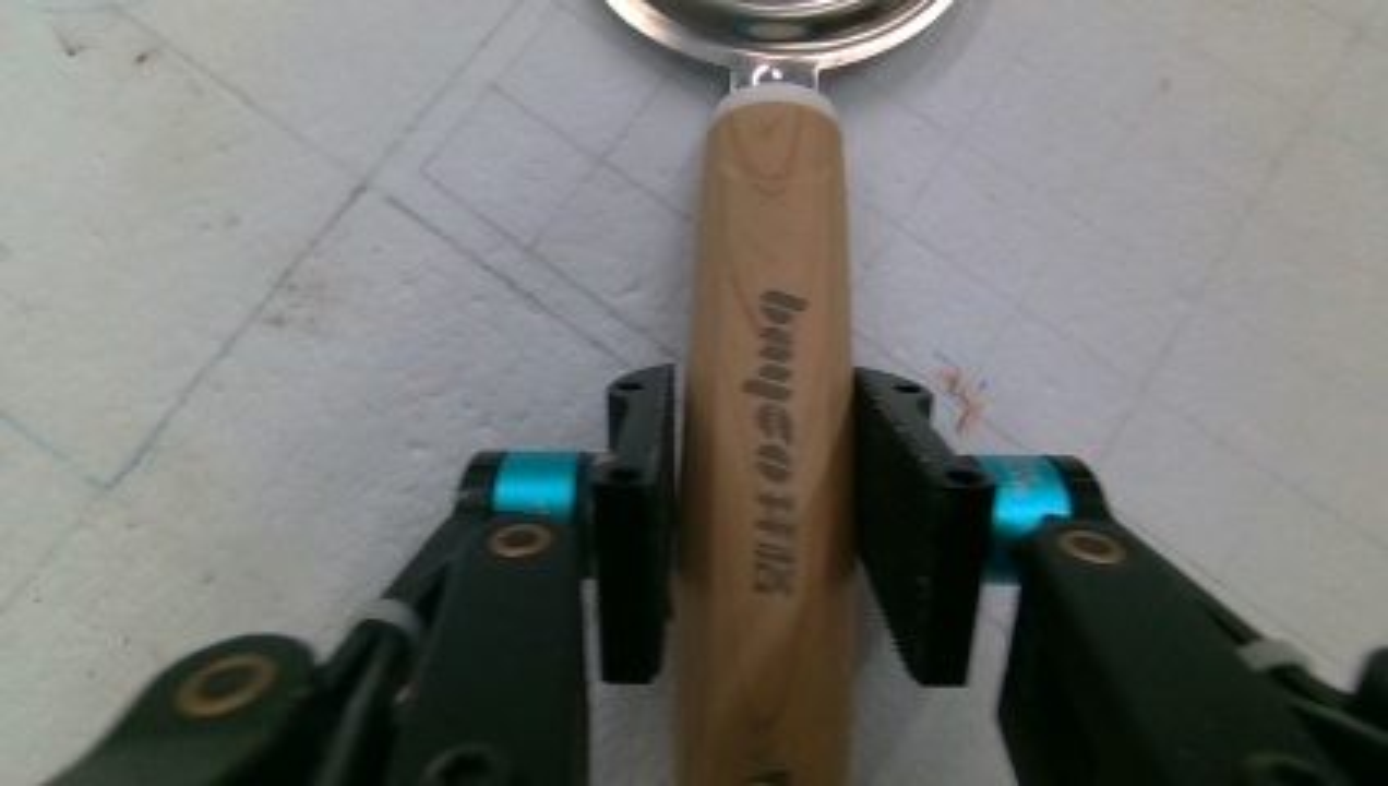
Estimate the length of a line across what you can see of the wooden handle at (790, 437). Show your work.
Actual size ≈ 1.9 cm
Edges: (685, 437), (849, 437)
Size in the image = 849 - 685 = 164 px
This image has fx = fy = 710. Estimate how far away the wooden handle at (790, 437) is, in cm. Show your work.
Depth = focal length · actual size / size in the image = 710 · 1.9 / 164 = 8.2 cm
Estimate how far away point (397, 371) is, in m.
0.117
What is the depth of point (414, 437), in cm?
11.5
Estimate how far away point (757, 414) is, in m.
0.082
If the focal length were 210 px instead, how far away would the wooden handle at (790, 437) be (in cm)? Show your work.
Depth = focal length · actual size / size in the image = 210 · 1.9 / 164 = 2.4 cm
